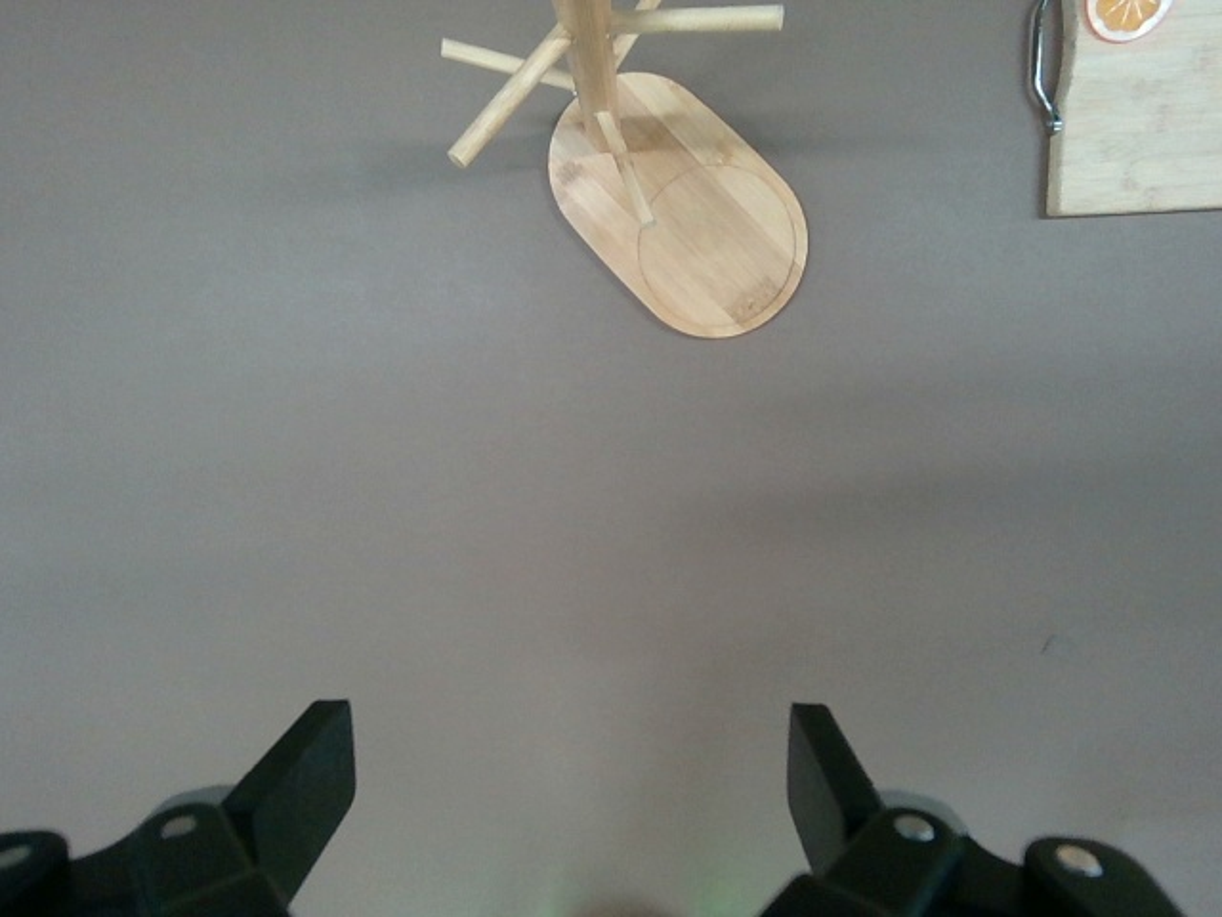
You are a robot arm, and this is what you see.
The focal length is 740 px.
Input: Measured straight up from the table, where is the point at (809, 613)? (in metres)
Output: Roughly 0.000 m
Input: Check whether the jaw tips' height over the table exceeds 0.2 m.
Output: Yes
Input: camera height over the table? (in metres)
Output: Roughly 0.595 m
